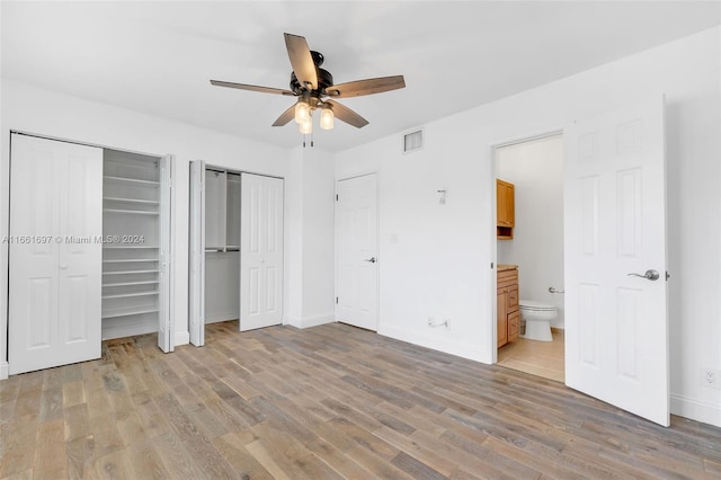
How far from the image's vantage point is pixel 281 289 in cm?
472

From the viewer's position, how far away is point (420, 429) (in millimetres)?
2035

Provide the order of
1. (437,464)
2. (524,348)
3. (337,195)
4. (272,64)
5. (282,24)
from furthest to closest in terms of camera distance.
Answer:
(337,195)
(524,348)
(272,64)
(282,24)
(437,464)

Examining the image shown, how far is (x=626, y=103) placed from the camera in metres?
2.43

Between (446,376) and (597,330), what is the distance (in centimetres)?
125

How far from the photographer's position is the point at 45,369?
2.99 metres

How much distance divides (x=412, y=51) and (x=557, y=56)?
1117mm

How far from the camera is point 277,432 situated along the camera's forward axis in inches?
79.4

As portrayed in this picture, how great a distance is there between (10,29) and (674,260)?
483 centimetres

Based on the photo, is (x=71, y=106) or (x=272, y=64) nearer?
(x=272, y=64)

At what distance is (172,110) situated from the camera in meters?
3.42

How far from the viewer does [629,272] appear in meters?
2.26

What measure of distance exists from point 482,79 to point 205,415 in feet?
11.2

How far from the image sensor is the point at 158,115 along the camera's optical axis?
3561mm

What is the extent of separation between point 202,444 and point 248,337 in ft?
7.29

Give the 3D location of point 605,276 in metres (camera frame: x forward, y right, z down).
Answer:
(2.39, 1.85, 0.28)

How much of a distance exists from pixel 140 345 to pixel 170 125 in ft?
8.57

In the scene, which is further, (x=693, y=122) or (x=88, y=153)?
(x=88, y=153)

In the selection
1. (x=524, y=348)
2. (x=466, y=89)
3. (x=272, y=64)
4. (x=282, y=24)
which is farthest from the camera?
(x=524, y=348)

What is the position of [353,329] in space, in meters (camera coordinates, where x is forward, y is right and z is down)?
(4.44, -0.10, 1.25)

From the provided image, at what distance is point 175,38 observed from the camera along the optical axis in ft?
7.23

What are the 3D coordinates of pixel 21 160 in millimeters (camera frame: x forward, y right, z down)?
(2887, -3082, -723)

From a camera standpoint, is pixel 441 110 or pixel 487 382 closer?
pixel 487 382
